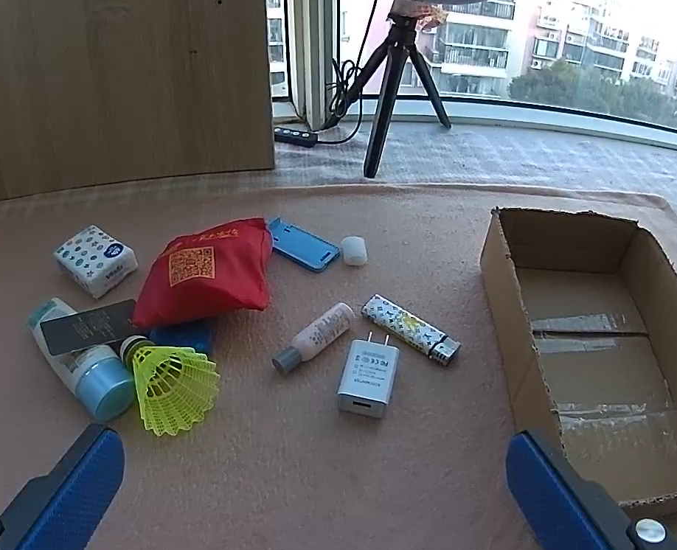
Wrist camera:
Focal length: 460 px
Q: please estimate depth for pixel column 404, row 312
A: ~14.2 in
Q: Can you tell how far pixel column 290, row 101 is from the camera?
A: ~25.1 in
Q: Pixel column 641, row 461 is it farther from camera than pixel column 380, row 130?
A: no
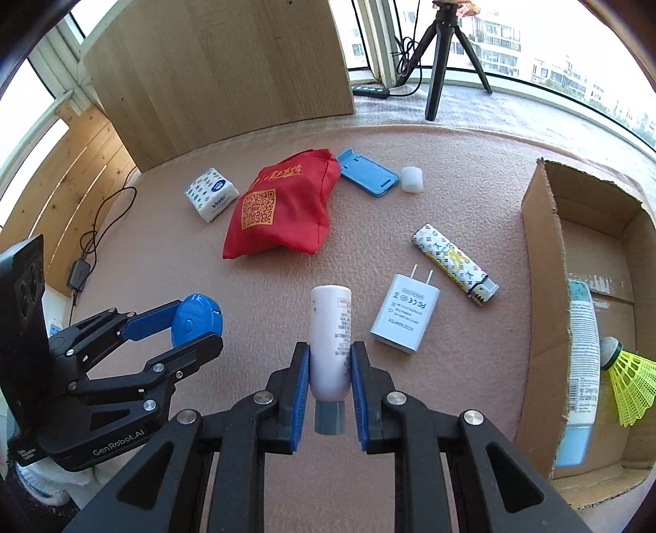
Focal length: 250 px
Q: please estimate depth for pixel column 299, row 68
A: ~10.4 in
Q: Can you tell how far pixel column 242, row 204 is from the camera?
A: ~8.6 in
Q: Pixel column 319, row 336 is it farther from camera than pixel column 508, row 265?
A: no
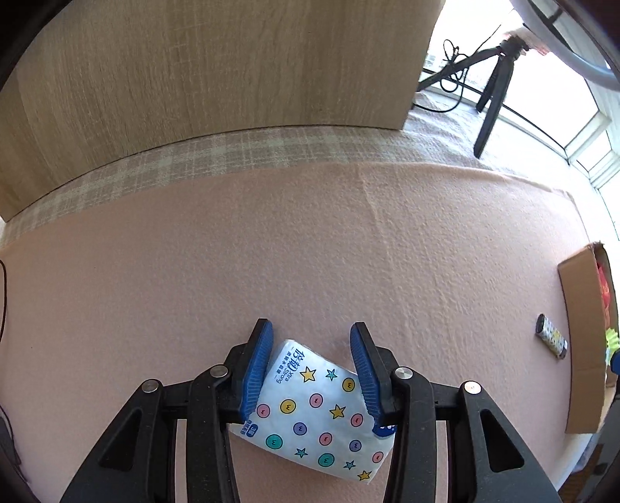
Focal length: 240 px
Q: please estimate depth for pixel column 253, row 445
A: ~3.9 in
Q: Can you tell how far pixel column 477, row 120 is from the camera?
A: ~10.8 in
Q: Pixel column 487, row 216 is it farther from camera than pixel column 166, row 186?
A: yes
